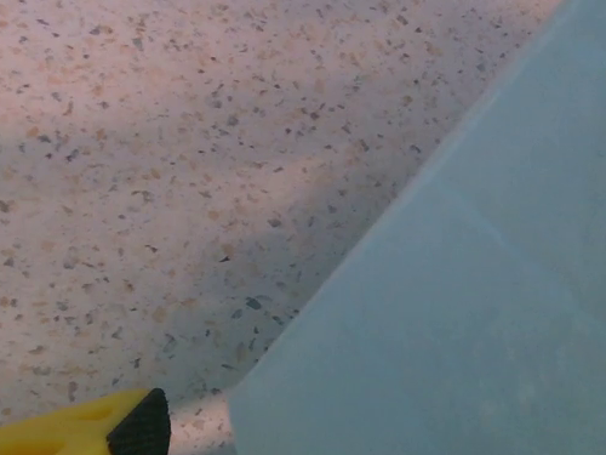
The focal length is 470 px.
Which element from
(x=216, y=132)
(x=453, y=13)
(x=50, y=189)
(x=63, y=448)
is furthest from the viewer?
(x=453, y=13)

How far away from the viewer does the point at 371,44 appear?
0.18m

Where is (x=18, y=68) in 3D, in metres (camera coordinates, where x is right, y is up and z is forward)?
(-0.078, 0.044, 0.131)

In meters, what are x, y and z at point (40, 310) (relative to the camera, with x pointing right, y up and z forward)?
(-0.069, -0.022, 0.123)

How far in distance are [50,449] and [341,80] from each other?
0.465 feet

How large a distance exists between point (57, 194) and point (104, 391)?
0.180 ft

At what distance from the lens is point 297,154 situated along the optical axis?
0.16 meters

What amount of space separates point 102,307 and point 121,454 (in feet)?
0.21

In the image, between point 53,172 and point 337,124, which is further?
point 337,124

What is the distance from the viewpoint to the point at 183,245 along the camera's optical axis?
0.459 ft

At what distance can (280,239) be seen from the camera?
0.15 m

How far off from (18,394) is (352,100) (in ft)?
0.45

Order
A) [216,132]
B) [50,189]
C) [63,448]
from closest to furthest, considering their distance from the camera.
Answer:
[63,448], [50,189], [216,132]

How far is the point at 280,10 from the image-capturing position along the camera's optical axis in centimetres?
16.5

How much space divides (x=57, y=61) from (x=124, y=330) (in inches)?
3.09

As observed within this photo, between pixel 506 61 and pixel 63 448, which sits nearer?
pixel 63 448

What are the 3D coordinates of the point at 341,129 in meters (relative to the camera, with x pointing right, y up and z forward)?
(0.013, 0.034, 0.167)

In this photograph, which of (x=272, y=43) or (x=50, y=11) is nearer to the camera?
(x=50, y=11)

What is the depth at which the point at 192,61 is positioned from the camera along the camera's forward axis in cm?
15.0

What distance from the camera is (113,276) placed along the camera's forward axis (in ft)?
0.43

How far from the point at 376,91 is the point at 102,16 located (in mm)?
94

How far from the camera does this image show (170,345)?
134 mm

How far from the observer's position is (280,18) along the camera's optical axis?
0.540 ft
